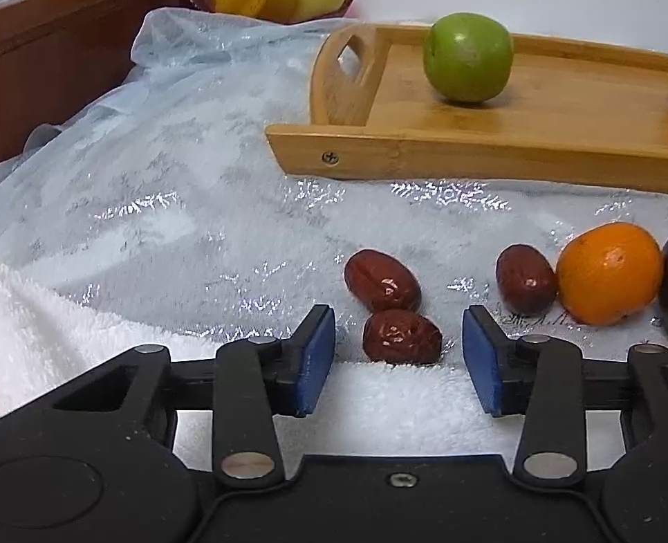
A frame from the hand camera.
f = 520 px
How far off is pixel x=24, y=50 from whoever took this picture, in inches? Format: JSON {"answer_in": 13.3}
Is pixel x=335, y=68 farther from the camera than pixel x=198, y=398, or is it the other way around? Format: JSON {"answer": "pixel x=335, y=68"}
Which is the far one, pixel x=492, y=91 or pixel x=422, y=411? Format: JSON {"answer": "pixel x=492, y=91"}
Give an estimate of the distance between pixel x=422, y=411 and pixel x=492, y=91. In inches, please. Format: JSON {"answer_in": 9.0}
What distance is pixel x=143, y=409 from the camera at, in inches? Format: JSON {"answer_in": 3.2}
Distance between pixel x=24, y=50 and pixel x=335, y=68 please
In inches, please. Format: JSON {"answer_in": 10.4}
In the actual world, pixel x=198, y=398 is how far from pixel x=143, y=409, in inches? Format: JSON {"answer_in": 0.9}
